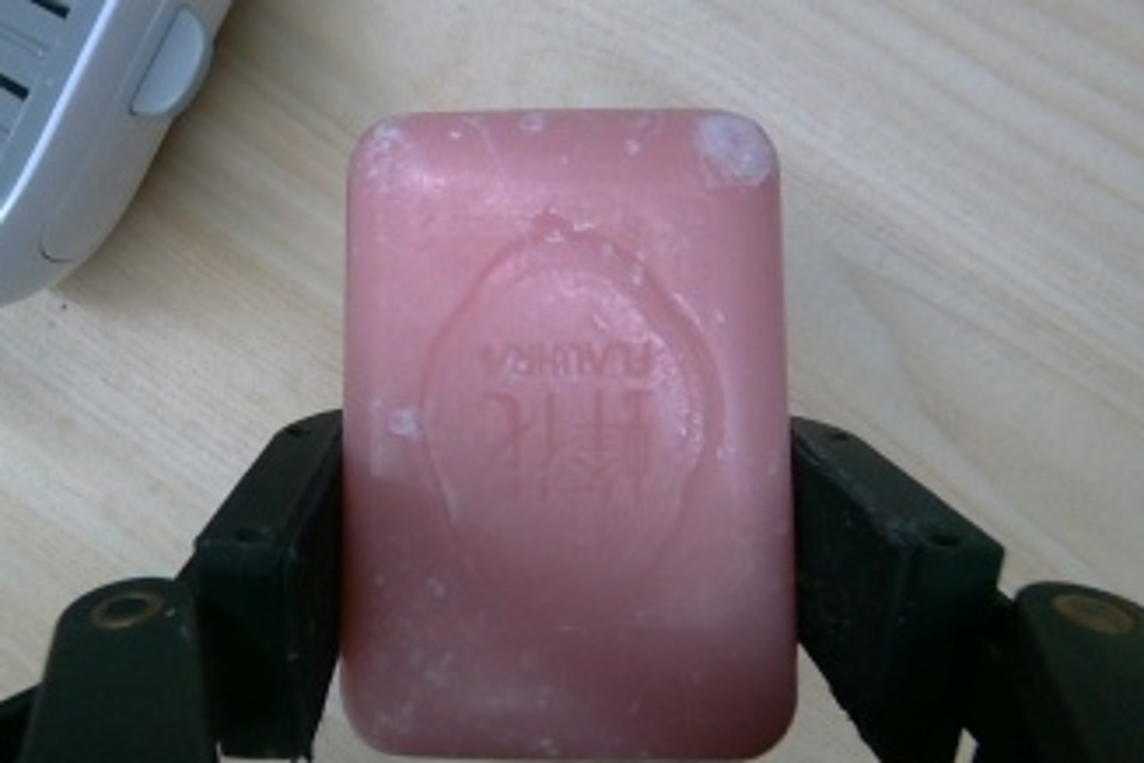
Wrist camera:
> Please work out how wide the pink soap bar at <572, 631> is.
4.9 cm
